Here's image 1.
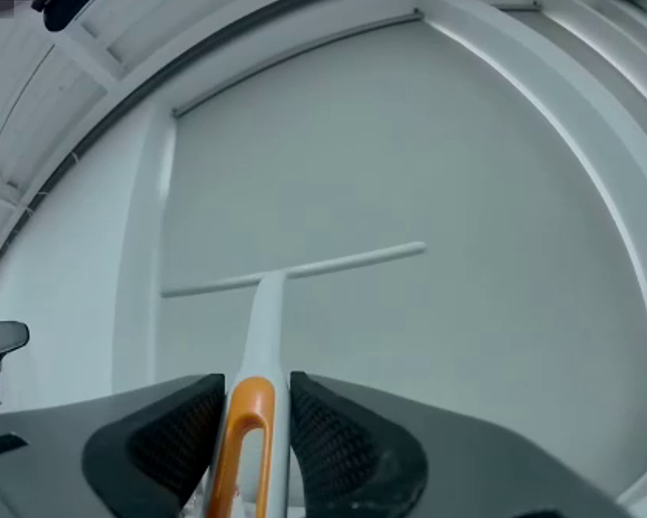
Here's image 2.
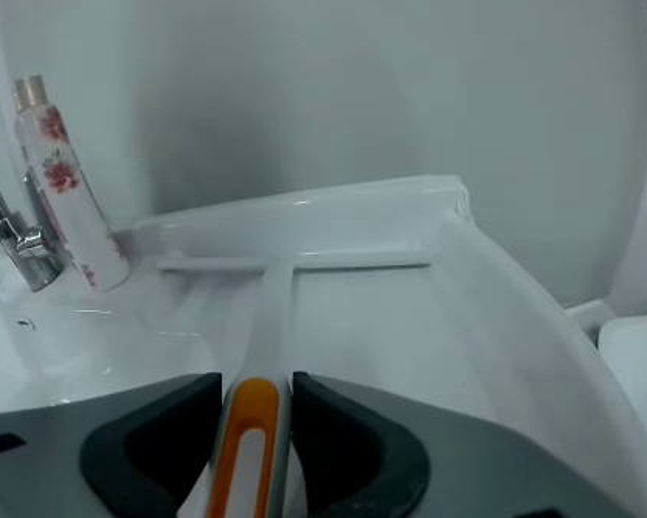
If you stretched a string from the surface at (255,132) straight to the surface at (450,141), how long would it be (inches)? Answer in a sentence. In the real scene, the surface at (255,132) and the surface at (450,141) are separated by 11.2 in, point to point.
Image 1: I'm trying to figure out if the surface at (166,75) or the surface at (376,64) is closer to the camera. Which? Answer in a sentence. Of the surface at (166,75) and the surface at (376,64), nearest the camera position is the surface at (376,64).
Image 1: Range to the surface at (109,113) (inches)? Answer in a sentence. Relative to the camera, the surface at (109,113) sits at a depth of 40.9 in.
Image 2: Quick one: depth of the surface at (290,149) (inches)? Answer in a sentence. The range from the camera to the surface at (290,149) is 12.4 in.
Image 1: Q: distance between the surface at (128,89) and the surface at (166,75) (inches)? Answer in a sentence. Taking depth into account, the surface at (128,89) and the surface at (166,75) are 10.9 in apart.
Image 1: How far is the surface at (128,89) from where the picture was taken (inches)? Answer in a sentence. The surface at (128,89) has a depth from the camera of 35.5 in.
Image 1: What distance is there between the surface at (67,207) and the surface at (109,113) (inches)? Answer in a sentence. The actual distance between the surface at (67,207) and the surface at (109,113) is close to 30.1 in.
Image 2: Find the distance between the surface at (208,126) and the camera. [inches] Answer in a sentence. Looking through the camera, the surface at (208,126) is about 11.1 in away.
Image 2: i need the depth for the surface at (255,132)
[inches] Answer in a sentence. The range from the camera to the surface at (255,132) is 11.7 in.
